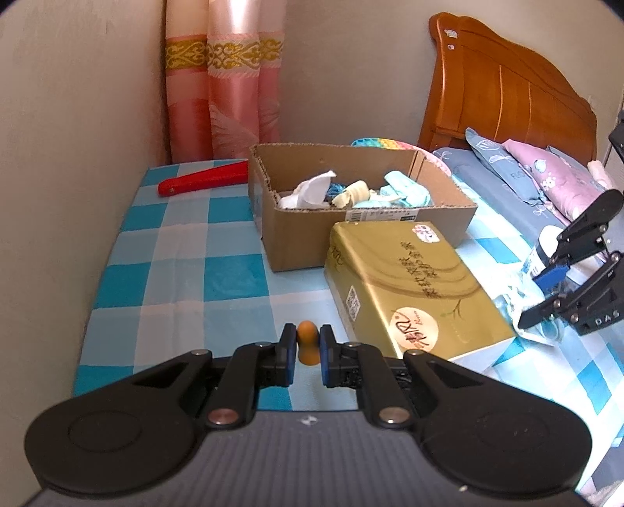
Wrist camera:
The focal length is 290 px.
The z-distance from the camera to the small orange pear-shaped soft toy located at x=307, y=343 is 5.4 inches.
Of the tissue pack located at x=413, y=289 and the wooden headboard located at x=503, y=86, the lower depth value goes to the tissue pack.
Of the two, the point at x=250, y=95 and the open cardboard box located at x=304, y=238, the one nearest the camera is the open cardboard box located at x=304, y=238.
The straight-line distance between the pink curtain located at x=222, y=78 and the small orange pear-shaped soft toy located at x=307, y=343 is 18.1 inches.
